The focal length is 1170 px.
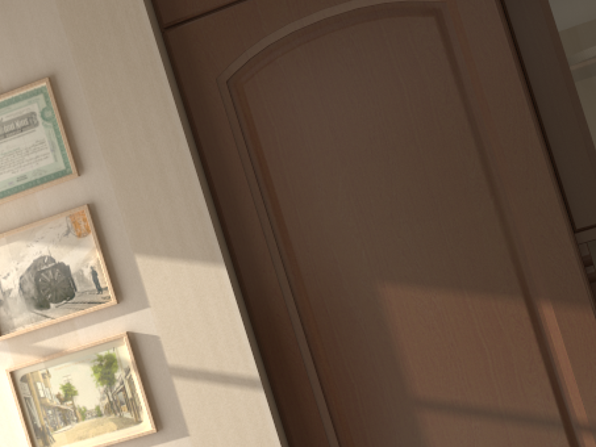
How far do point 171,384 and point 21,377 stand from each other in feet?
1.01

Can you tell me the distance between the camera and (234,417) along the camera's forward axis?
2166mm

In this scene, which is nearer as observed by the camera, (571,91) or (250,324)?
(250,324)

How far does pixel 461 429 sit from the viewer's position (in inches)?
83.4

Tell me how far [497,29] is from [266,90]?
1.41 ft

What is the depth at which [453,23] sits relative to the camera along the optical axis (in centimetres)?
210

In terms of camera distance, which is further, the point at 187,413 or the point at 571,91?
the point at 571,91

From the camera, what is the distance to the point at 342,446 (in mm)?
2168

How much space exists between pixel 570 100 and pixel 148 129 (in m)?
0.84

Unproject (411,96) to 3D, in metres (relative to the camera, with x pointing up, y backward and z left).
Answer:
(0.23, -2.12, -0.20)

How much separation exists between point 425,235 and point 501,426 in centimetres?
37

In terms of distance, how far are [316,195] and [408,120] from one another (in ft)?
0.71

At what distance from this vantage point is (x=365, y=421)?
7.07 feet

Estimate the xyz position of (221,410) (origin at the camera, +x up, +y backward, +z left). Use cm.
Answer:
(-35, -217, 14)

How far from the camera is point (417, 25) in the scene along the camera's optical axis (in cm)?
212

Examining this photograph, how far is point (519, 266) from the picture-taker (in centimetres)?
209

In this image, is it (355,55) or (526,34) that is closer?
(355,55)

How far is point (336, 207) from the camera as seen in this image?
2.15m

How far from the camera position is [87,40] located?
86.9 inches

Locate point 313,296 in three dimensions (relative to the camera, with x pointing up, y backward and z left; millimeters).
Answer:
(-136, -2170, -29)

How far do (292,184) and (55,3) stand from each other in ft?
1.88
